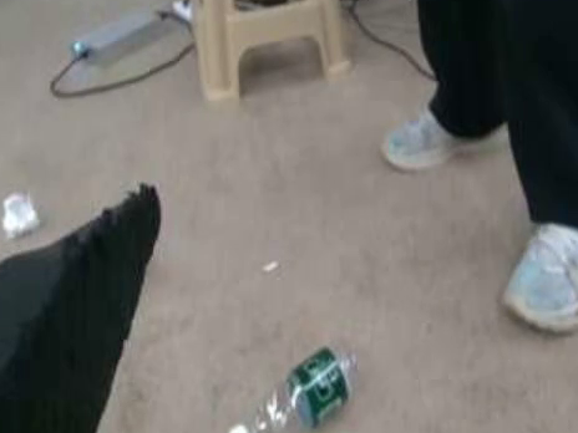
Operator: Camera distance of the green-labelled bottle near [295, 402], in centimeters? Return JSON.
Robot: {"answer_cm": 76}
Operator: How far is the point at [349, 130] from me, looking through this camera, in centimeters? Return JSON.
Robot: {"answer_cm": 135}
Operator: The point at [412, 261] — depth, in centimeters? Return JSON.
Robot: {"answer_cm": 99}
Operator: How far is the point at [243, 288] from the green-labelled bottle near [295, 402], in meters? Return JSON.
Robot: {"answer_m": 0.27}
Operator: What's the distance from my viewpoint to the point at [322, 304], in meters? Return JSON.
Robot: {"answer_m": 0.94}
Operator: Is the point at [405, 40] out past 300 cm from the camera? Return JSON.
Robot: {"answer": false}
